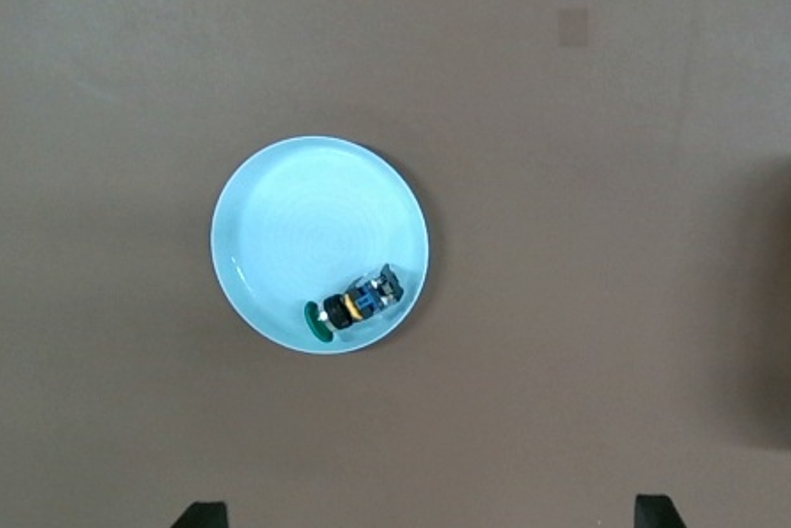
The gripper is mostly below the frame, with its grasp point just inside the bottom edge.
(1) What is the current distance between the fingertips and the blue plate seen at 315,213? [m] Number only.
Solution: 0.448
